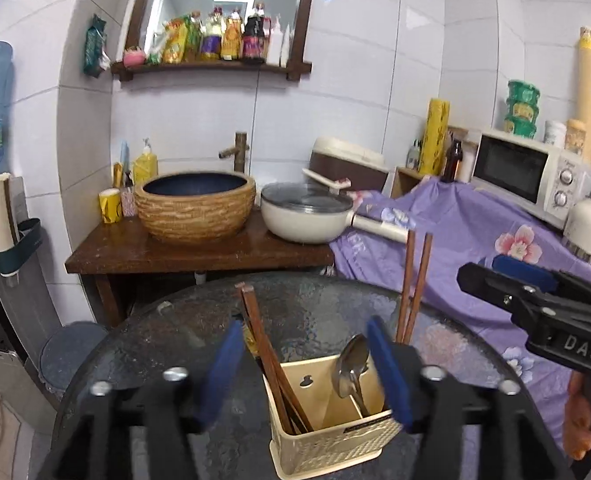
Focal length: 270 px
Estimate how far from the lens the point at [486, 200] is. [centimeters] I'd estimate 78.5 cm.
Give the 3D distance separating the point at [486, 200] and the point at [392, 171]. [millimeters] About 545 mm, straight-line.
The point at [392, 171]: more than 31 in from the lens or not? Yep.
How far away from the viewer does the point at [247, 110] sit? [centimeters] Roughly 97.3 cm.
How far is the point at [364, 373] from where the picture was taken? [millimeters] I'd estimate 248 mm.
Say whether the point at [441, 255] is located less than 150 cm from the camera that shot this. Yep.
